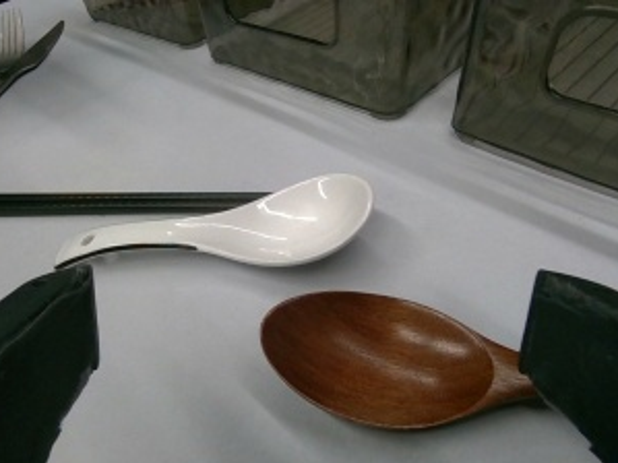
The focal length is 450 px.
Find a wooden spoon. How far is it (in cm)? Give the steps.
Pixel: (377, 360)
Edges: (387, 429), (408, 301)
Apparent size = sqrt((408 - 387)^2 + (429 - 301)^2) = 130 px
Real size ≈ 3.8 cm
Depth = focal length * real size / apparent size = 450 * 3.8 / 130 = 13.2 cm
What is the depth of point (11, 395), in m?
0.060
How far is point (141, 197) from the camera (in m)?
0.211
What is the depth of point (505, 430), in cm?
12.0
